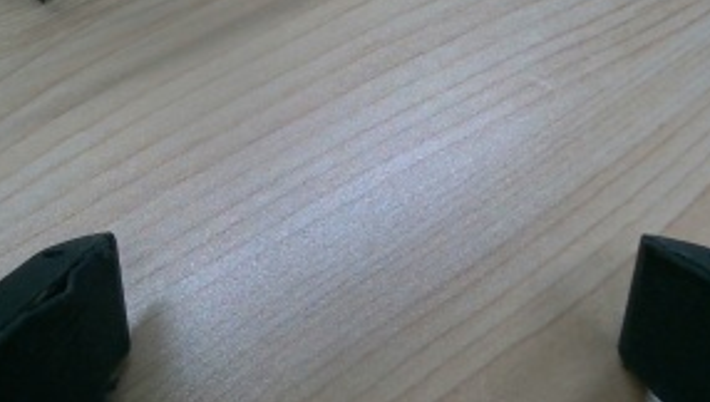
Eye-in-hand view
<question>Is pixel (676,58) or pixel (629,261) the nearer one?
A: pixel (629,261)
B: pixel (676,58)</question>
<answer>A</answer>
<question>I need to know which of pixel (60,373) and pixel (179,117) is farther from the camera.
A: pixel (179,117)
B: pixel (60,373)</question>
<answer>A</answer>
<question>If you measured straight from pixel (60,373) to pixel (629,261) with a ruler, what would you get?
A: 27.1 centimeters
B: 16.7 centimeters
C: 10.3 centimeters
D: 43.9 centimeters</question>
<answer>C</answer>
<question>Depth reading at pixel (487,140)?
A: 5.7 centimeters
B: 12.3 centimeters
C: 2.7 centimeters</question>
<answer>B</answer>
